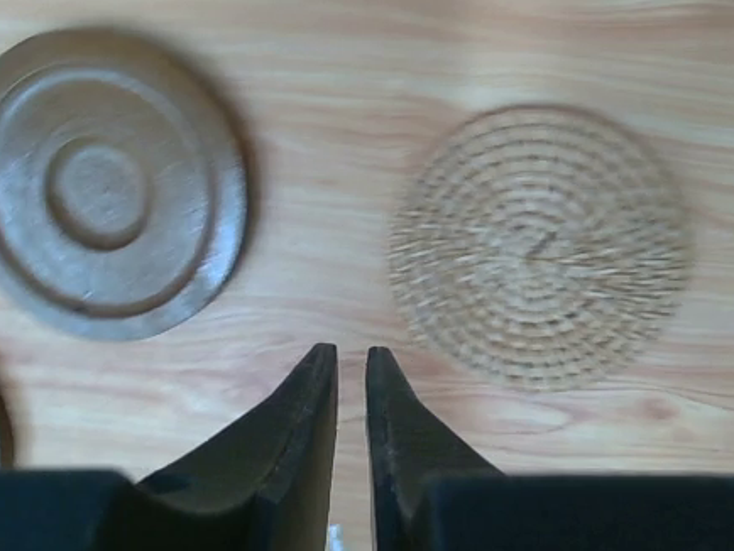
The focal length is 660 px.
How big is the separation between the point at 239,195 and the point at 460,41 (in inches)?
3.54

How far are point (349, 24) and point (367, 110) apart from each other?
0.094 ft

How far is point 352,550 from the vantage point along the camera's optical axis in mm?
263

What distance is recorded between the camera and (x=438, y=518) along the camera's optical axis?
1.33 inches

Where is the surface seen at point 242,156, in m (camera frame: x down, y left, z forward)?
(-0.042, 0.043, 0.230)

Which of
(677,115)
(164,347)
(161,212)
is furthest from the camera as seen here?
(164,347)

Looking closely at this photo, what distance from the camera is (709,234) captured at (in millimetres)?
217

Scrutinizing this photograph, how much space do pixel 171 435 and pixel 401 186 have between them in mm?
135

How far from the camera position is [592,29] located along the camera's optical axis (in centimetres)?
20.7

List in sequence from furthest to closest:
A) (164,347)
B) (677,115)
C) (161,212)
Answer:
1. (164,347)
2. (161,212)
3. (677,115)

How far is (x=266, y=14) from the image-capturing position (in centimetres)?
22.0

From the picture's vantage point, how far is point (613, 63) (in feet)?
0.69

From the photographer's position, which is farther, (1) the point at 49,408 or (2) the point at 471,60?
(1) the point at 49,408

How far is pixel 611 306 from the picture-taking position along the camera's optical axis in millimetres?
226

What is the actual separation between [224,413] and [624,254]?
0.16 m

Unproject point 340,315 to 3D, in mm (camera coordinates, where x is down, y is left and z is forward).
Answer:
(14, 9, 241)

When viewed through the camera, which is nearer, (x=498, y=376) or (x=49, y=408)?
(x=498, y=376)

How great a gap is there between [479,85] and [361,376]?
111 mm

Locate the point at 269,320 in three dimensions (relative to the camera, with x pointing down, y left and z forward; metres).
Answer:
(0.017, 0.036, 0.245)

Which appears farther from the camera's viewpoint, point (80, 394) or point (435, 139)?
point (80, 394)

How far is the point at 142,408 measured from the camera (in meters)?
0.26

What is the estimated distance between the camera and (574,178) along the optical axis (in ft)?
0.71

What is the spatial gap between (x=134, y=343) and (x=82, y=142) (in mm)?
78
